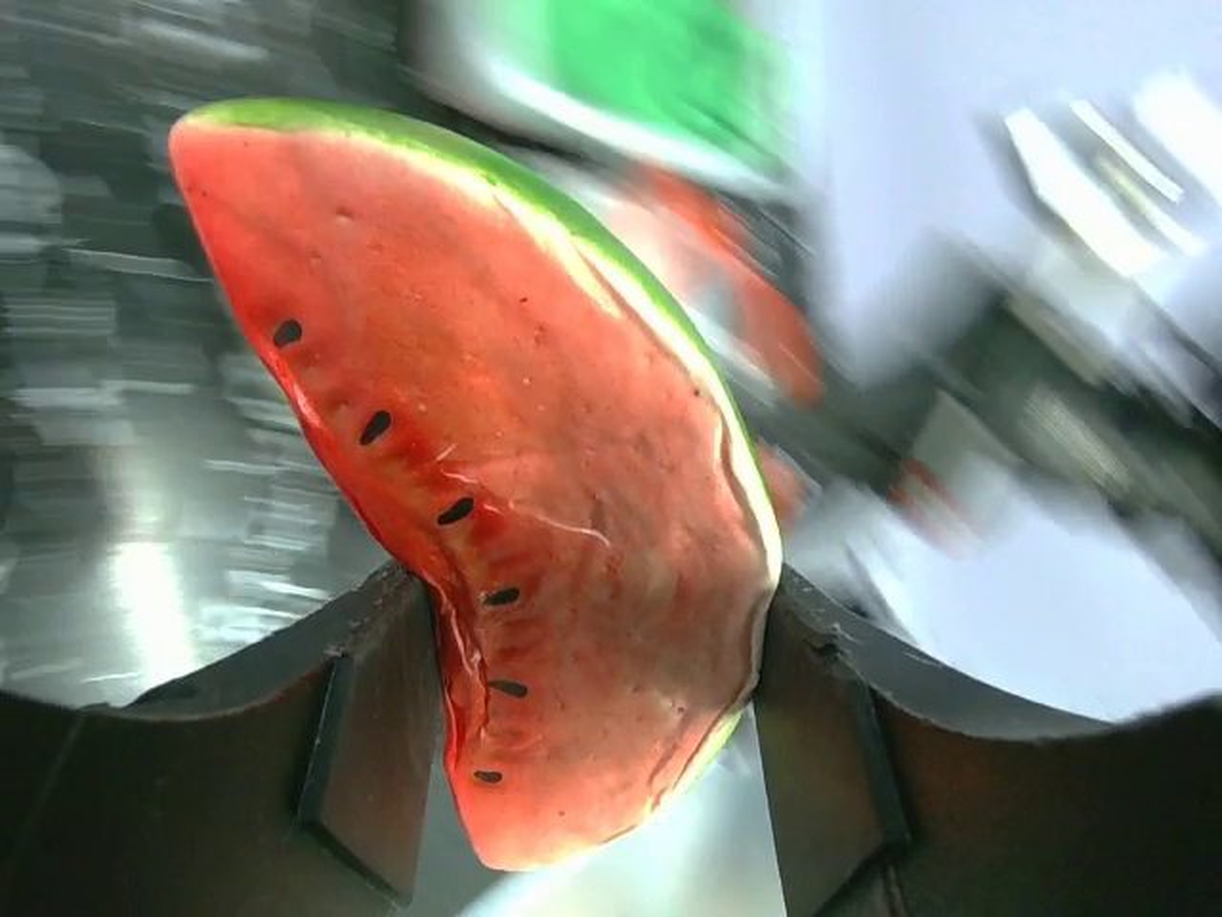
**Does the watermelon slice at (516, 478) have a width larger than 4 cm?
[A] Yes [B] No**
A

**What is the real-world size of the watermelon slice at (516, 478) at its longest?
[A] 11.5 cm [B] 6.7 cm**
A

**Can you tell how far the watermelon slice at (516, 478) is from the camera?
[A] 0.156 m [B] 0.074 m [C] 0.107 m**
C

